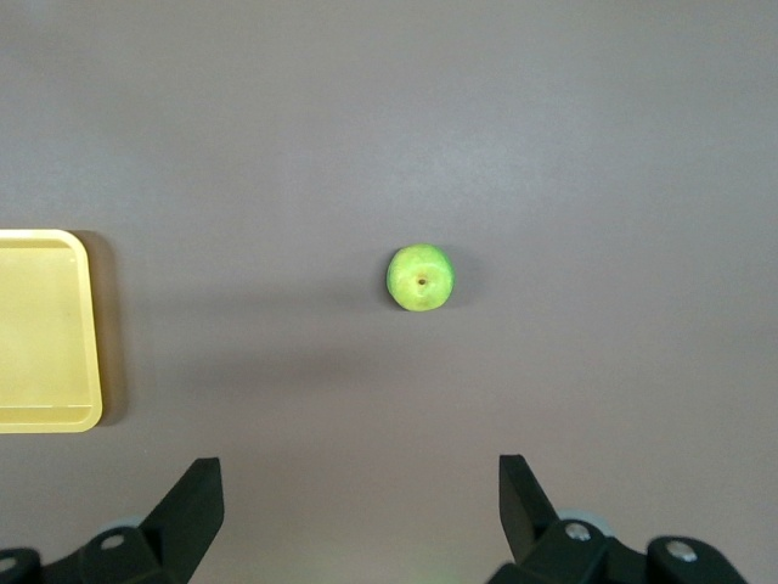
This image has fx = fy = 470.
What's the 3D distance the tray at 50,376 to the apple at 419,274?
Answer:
Approximately 51.9cm.
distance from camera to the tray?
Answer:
Roughly 62.9cm.
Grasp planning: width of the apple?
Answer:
About 7.9cm.
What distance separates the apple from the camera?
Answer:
Somewhere near 53.9cm.
